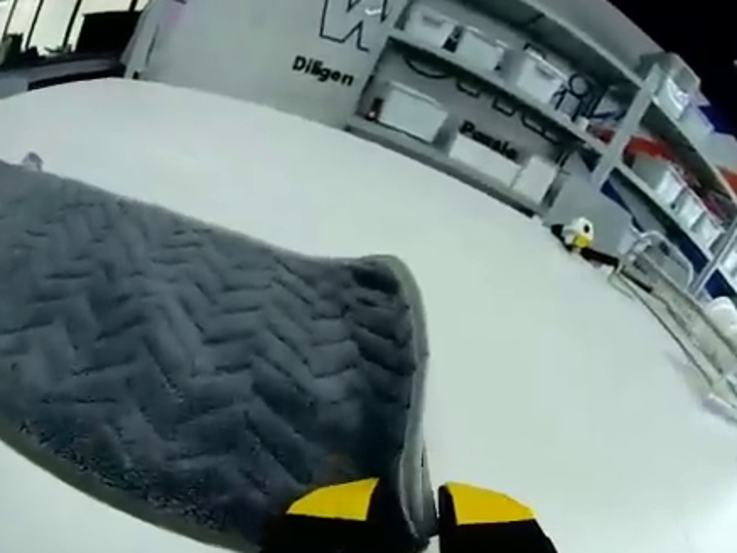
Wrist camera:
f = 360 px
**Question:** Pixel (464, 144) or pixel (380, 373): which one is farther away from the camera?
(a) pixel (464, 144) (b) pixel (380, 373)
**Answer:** (a) pixel (464, 144)

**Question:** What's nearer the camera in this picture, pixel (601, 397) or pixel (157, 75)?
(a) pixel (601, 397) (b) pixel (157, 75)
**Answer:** (a) pixel (601, 397)

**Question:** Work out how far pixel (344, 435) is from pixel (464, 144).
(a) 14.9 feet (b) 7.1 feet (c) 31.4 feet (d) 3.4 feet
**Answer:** (b) 7.1 feet

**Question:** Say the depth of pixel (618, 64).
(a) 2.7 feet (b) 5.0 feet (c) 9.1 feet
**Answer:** (b) 5.0 feet

